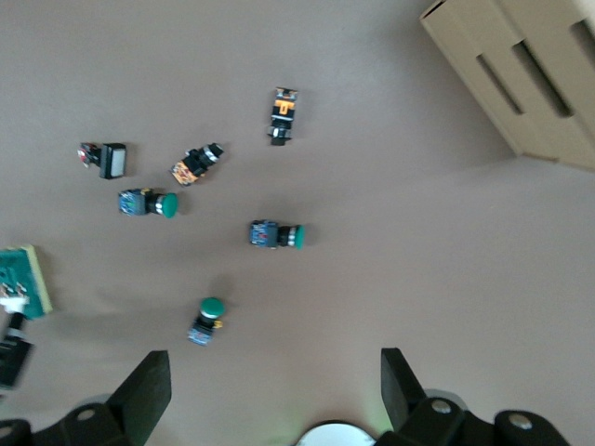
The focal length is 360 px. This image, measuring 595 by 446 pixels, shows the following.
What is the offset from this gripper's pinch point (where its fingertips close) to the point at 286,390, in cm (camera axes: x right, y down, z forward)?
(-1.3, 24.6, 49.4)

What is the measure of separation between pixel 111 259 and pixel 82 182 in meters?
0.131

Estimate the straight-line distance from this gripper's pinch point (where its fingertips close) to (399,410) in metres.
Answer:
0.061

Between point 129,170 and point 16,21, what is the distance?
237 millimetres

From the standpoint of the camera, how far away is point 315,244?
22.40 inches

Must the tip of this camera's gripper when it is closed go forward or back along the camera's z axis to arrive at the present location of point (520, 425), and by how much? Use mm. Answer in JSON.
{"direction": "back", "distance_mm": 71}

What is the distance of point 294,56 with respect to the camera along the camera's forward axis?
48.6cm

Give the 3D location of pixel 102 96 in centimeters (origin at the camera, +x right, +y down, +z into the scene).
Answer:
(-28.1, -18.3, 50.9)

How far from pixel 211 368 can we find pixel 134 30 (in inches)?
21.77

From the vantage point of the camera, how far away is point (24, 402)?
0.685 metres

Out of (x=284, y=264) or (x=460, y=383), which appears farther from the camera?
(x=460, y=383)

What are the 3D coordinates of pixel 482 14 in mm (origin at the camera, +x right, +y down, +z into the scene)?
(176, -203, 343)

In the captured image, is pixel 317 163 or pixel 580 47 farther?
pixel 317 163

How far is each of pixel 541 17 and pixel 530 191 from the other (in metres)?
0.316

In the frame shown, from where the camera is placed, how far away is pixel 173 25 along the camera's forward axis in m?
0.479

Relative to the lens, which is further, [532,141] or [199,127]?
[199,127]

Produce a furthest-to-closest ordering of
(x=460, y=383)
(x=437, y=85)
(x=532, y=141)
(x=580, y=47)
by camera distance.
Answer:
(x=460, y=383) → (x=437, y=85) → (x=532, y=141) → (x=580, y=47)

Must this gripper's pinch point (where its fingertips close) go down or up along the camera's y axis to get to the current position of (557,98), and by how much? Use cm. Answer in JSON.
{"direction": "up", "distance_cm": 18.0}

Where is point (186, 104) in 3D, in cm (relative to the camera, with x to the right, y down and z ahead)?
(-16.1, -17.1, 51.0)

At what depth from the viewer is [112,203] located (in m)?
0.558

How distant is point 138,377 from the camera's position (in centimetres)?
12.4

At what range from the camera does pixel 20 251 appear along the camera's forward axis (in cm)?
56.6

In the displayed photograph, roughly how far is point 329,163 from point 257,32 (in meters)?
0.203

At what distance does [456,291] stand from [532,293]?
125 mm

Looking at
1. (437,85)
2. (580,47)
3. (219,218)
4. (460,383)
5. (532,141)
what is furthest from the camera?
(460,383)

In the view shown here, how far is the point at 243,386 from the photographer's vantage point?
0.658m

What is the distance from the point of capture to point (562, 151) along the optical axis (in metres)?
0.402
